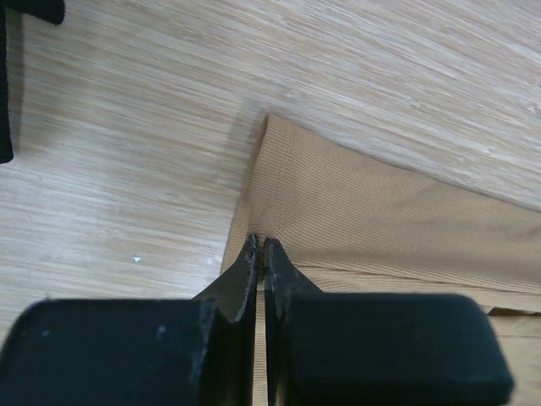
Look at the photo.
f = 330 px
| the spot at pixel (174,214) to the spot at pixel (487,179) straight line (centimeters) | 20.9 |
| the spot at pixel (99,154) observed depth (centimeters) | 17.3 |
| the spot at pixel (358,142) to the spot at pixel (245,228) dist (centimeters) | 8.6 |
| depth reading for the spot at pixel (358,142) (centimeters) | 20.1 |
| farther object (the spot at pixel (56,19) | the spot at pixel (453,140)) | spot at pixel (453,140) |
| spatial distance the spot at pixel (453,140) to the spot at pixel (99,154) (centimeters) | 21.3 |
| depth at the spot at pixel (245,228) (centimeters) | 19.8 |
